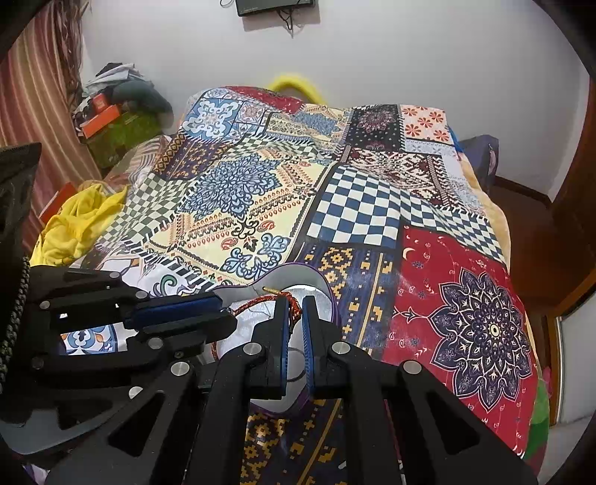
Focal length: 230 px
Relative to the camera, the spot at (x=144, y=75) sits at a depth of 1053 mm.
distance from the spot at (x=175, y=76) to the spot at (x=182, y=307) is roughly 1667 mm
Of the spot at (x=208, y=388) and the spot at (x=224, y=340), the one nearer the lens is the spot at (x=208, y=388).
